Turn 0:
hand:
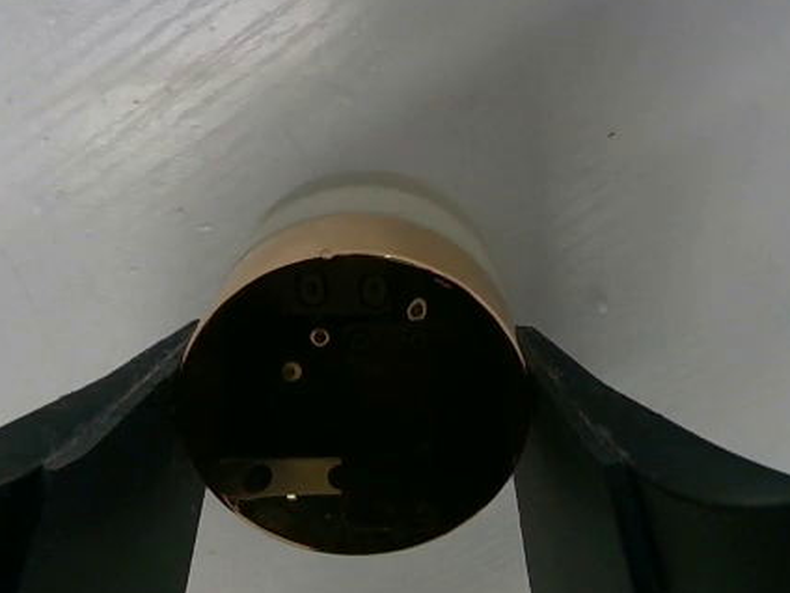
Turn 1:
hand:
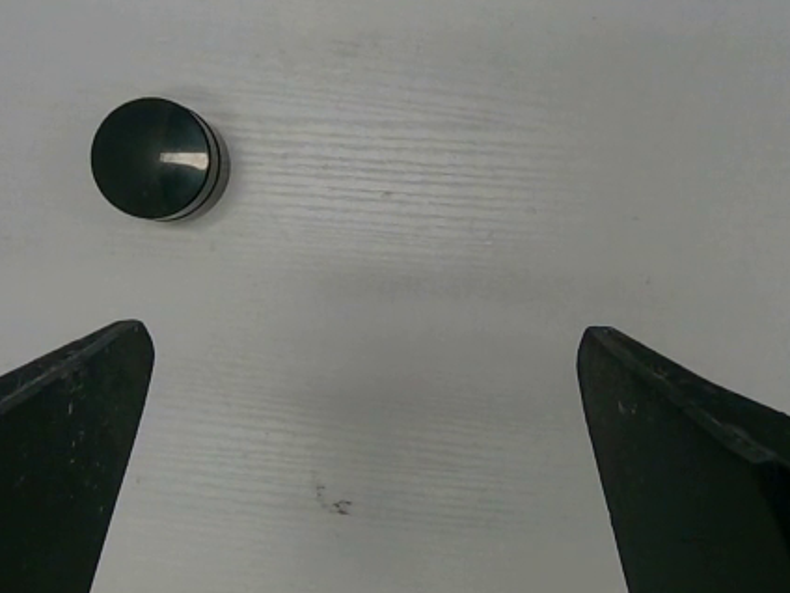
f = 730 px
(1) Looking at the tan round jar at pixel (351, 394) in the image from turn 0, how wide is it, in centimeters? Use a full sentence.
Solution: The width of the tan round jar at pixel (351, 394) in the image from turn 0 is 5.3 cm.
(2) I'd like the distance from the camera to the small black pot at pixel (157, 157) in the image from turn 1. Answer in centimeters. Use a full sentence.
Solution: The small black pot at pixel (157, 157) in the image from turn 1 appears at a camera distance of 26.7 cm.
